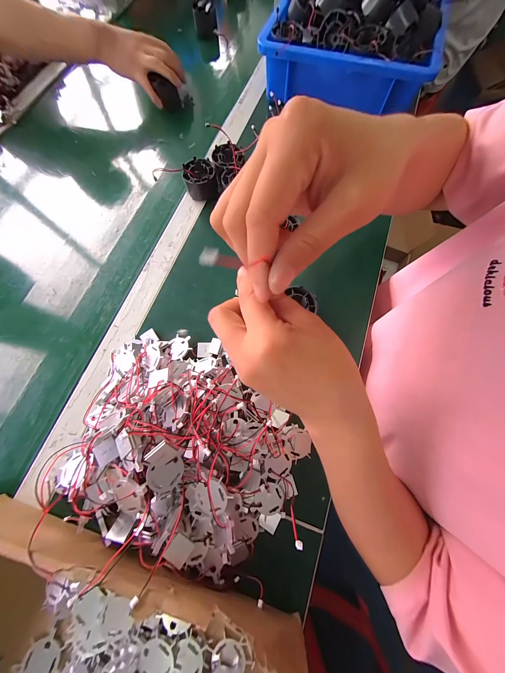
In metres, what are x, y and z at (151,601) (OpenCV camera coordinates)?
(-0.075, 0.196, 0.160)

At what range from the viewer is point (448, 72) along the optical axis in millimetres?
753

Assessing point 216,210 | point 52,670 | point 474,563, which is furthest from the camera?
point 52,670

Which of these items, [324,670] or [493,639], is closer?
[493,639]

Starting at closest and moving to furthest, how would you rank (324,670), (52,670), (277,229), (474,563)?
(277,229) → (474,563) → (52,670) → (324,670)

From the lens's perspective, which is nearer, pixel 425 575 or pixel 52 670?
pixel 425 575

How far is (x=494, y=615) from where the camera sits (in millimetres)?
138

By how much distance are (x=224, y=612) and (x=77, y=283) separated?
0.413 meters

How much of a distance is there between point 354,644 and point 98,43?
1.493m

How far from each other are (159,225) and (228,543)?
0.418 meters

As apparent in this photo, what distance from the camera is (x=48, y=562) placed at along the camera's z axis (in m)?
0.166

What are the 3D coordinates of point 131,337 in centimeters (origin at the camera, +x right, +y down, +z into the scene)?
(-16.6, 0.1, 29.7)

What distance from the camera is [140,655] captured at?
196mm

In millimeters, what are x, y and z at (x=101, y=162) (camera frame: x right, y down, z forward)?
(-444, -515, 636)

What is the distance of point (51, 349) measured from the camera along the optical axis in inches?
11.71

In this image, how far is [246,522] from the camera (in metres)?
0.226

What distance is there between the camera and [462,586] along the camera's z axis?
15.3 centimetres

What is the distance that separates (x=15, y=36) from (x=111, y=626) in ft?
2.649

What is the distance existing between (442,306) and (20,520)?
0.445 meters

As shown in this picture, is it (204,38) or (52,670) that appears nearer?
(52,670)

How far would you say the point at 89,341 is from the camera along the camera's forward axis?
30.1 centimetres

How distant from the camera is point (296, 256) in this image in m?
0.111

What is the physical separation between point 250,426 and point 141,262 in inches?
11.47
